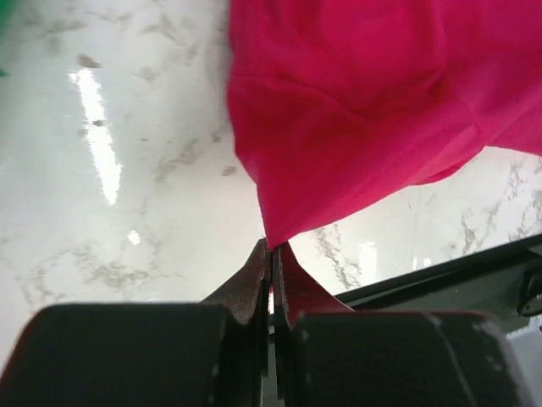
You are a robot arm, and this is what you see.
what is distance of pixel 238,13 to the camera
19.3 cm
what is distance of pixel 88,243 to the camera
22.2 cm
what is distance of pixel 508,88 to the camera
22.6 cm
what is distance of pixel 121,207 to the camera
22.0 cm
